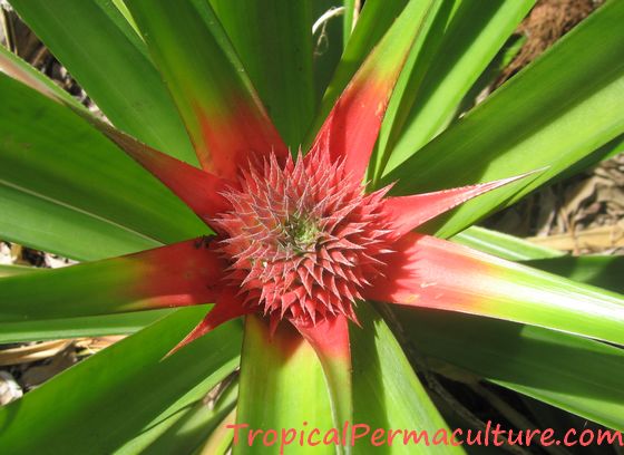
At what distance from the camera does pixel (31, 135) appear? Pixel (31, 135) sits about 11.3 in away.
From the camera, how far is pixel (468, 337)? 14.0 in or so.
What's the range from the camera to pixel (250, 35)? Roughly 13.1 in.
